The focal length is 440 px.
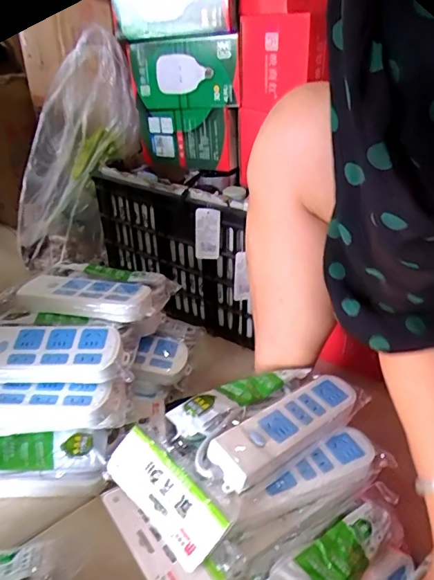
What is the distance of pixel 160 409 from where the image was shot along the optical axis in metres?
0.669

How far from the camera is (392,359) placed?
0.377 meters

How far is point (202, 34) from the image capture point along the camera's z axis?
669mm

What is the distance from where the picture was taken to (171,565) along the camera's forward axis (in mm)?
387

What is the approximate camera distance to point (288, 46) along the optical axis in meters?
0.609

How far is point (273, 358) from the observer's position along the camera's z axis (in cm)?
56.8

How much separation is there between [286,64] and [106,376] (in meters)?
0.490

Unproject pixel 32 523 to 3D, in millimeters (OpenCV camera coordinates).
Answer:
(-230, 291, 550)

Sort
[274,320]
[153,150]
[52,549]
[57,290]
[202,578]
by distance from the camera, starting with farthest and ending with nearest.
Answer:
[153,150] → [57,290] → [274,320] → [52,549] → [202,578]

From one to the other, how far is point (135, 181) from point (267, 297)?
410 mm

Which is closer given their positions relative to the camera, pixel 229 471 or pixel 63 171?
pixel 229 471

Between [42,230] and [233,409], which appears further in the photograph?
[42,230]

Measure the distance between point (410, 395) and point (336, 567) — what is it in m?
0.186

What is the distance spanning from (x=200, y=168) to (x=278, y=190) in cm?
35.3

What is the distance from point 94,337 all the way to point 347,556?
0.375m

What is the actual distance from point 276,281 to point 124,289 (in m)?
0.243

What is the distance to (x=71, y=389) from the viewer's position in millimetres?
552

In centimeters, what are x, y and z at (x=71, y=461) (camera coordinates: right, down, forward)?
(-18.0, 21.3, 54.6)

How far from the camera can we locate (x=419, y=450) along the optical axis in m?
0.368

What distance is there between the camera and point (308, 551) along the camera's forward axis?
1.378ft

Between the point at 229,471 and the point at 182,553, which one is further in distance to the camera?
the point at 229,471

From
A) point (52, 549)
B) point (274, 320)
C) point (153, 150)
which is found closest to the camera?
point (52, 549)

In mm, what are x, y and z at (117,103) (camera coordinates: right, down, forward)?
(-193, -362, 857)
